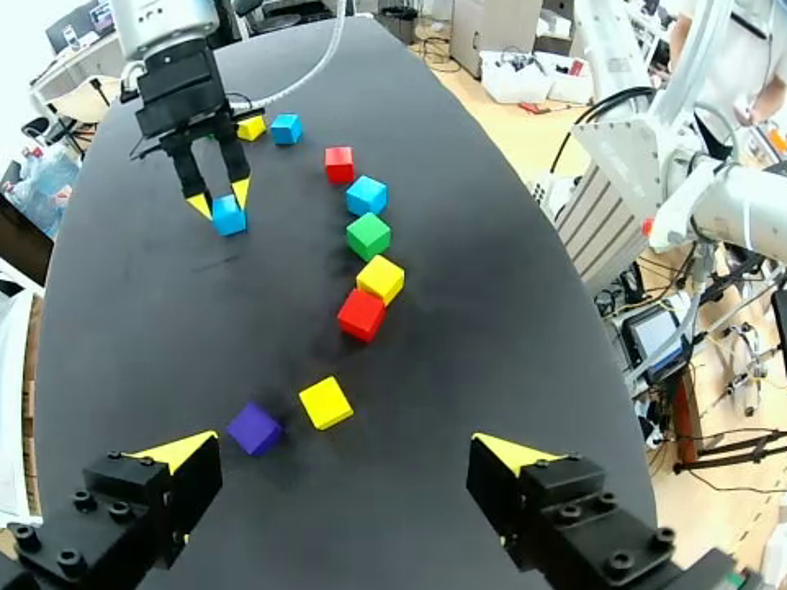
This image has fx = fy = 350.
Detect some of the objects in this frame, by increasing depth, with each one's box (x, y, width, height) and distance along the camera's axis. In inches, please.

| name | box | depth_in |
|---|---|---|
| purple cube | [227, 404, 56, 52] | 10.0 |
| yellow cube | [299, 376, 54, 54] | 10.2 |
| red cube | [337, 289, 49, 53] | 11.1 |
| yellow cube | [357, 255, 47, 51] | 11.5 |
| green cube | [347, 212, 44, 49] | 12.3 |
| red cube | [324, 147, 31, 38] | 13.9 |
| yellow cube | [237, 114, 30, 27] | 16.3 |

